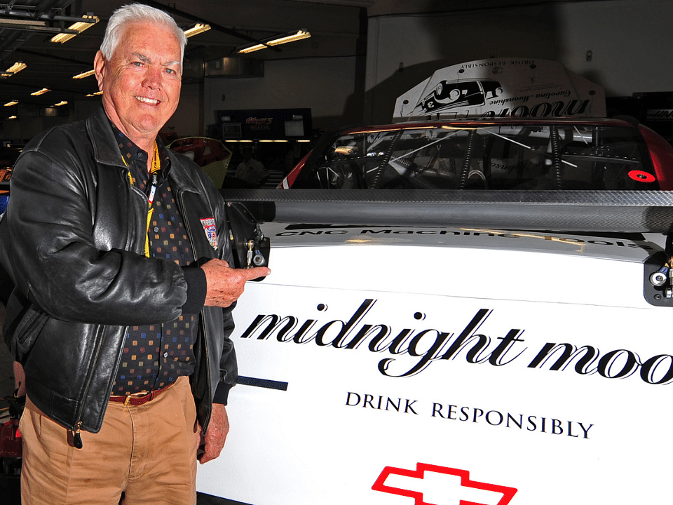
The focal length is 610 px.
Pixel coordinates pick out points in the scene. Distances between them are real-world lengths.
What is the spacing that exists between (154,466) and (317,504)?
444mm

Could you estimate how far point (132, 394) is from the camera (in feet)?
4.96

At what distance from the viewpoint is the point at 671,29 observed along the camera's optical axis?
9.42 m

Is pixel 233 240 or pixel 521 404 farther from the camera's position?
pixel 233 240

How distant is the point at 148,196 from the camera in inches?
60.4

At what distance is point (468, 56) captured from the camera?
10.5 m

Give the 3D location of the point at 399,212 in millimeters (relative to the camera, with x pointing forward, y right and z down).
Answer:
(1642, 171, -106)

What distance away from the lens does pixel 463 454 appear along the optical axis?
138 centimetres

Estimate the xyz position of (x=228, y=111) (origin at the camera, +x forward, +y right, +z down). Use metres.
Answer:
(18.29, -3.24, -4.21)

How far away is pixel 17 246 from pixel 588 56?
1023 centimetres

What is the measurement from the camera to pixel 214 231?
166 centimetres

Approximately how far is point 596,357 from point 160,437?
107 cm

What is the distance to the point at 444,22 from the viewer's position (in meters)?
10.4

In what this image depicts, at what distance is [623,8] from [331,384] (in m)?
10.1

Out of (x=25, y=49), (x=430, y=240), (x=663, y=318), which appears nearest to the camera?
(x=663, y=318)

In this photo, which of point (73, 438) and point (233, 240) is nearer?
point (73, 438)

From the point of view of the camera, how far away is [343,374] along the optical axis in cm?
146

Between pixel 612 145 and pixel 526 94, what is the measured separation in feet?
4.69

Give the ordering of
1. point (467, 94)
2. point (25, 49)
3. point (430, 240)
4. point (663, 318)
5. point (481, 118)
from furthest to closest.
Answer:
point (25, 49) → point (467, 94) → point (481, 118) → point (430, 240) → point (663, 318)

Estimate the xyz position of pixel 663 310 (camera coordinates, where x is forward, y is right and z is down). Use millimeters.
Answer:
(1256, 673, 119)

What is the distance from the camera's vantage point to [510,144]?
2.84m

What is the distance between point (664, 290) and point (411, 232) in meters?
0.65

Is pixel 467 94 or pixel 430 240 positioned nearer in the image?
pixel 430 240
